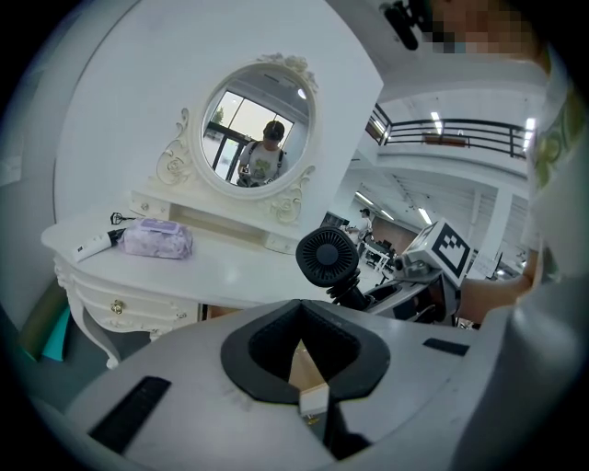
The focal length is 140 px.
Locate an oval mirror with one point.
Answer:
(258,130)

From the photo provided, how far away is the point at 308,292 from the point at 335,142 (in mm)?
721

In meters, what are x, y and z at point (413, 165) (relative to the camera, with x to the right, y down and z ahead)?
(2.135, -1.257, 1.930)

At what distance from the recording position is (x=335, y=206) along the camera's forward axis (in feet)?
12.855

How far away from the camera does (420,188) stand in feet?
8.854

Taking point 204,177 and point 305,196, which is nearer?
point 204,177

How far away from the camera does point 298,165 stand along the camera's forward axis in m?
0.594

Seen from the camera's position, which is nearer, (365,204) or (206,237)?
(206,237)

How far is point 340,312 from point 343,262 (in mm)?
70

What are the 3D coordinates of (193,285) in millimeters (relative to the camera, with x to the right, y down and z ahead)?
(-219, 111, 248)

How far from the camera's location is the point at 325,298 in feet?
1.359

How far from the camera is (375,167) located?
8.838 ft

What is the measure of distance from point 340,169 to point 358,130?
28.1 cm

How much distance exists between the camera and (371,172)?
3.157 m

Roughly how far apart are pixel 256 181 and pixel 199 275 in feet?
1.536

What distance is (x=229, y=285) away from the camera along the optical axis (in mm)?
301

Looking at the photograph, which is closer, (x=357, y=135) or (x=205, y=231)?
(x=205, y=231)

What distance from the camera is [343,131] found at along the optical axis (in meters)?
0.630
